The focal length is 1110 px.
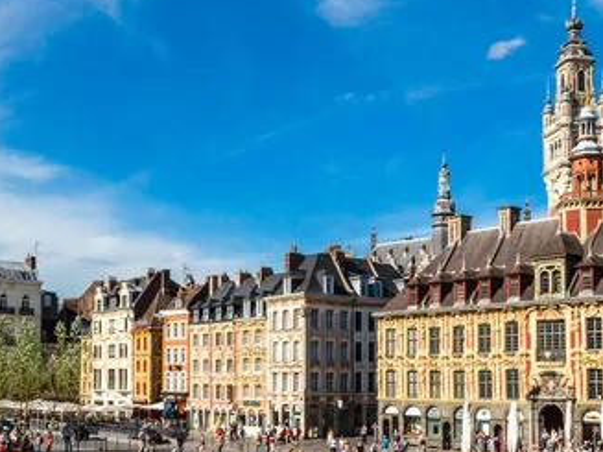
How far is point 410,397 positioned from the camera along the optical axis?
67.5 meters

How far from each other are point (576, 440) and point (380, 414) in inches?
594

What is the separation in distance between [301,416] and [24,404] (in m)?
20.1

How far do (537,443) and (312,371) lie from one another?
2472cm

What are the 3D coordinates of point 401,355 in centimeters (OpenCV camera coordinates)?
(610, 789, 6831)

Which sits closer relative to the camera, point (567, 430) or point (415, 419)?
point (567, 430)

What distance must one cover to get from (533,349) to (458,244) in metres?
11.6

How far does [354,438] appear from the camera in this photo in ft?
255

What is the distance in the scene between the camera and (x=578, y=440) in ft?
187

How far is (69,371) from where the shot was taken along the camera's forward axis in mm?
78754

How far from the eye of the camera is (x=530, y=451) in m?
50.9

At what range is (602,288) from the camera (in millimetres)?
57532

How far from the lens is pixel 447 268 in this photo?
68481 millimetres

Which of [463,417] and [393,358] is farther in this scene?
[393,358]

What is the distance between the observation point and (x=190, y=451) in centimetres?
6243

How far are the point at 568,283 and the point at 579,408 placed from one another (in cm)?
659

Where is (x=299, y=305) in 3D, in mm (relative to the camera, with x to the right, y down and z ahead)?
(-126, 5668, 79840)

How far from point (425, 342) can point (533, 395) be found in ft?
30.1

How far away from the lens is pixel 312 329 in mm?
79971

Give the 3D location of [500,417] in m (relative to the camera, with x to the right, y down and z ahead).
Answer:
(10.91, 10.49, 61.22)
